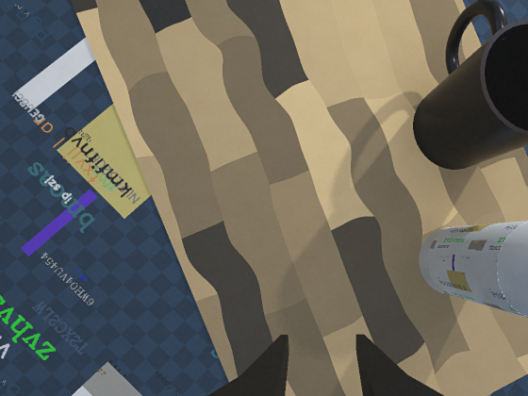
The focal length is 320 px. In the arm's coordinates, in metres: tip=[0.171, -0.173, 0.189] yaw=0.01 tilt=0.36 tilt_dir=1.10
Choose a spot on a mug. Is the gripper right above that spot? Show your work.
Mug: pixel (518, 86)
Spot straight below the gripper: (297, 299)
Offset right in the picture ~ 0.175 m
Offset up in the picture ~ 0.165 m
Picture right, in the arm's axes = (cos(yaw), sin(yaw)) = (cos(0.01), sin(0.01)) = (1.000, 0.010)
Picture up, in the arm's axes = (-sin(yaw), cos(yaw)) = (-0.010, 1.000)
Move = offset right * picture right + offset up * picture up = 0.175 * (1.000, 0.010) + 0.165 * (-0.010, 1.000) = (0.173, 0.167) m
Goal = tip + move = (0.171, -0.173) + (0.173, 0.167) = (0.344, -0.006) m
Length of the move = sqrt(0.173**2 + 0.167**2) = 0.240 m
Lined up (within 0.02 m)? 0.240 >= 0.02, so no
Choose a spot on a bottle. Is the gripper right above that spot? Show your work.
Bottle: pixel (521, 268)
Spot straight below the gripper: (297, 299)
Offset right in the picture ~ 0.108 m
Offset up in the picture ~ 0.031 m
Picture right, in the arm's axes = (cos(yaw), sin(yaw)) = (cos(0.01), sin(0.01)) = (1.000, 0.010)
Picture up, in the arm's axes = (-sin(yaw), cos(yaw)) = (-0.010, 1.000)
Move = offset right * picture right + offset up * picture up = 0.108 * (1.000, 0.010) + 0.031 * (-0.010, 1.000) = (0.108, 0.032) m
Goal = tip + move = (0.171, -0.173) + (0.108, 0.032) = (0.279, -0.141) m
Length of the move = sqrt(0.108**2 + 0.032**2) = 0.113 m
Lined up (within 0.02 m)? 0.113 >= 0.02, so no
